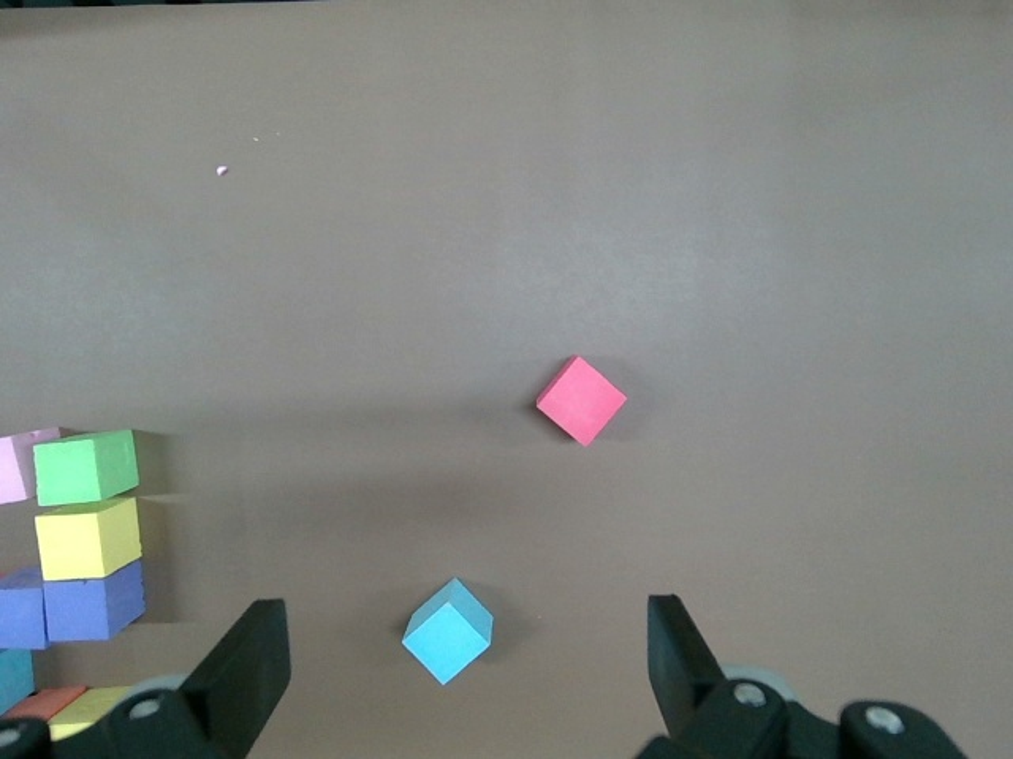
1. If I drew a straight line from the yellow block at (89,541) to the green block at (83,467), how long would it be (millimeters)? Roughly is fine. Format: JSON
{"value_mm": 72}
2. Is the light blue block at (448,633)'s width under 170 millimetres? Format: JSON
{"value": true}
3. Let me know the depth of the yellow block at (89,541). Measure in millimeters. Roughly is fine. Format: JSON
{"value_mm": 568}
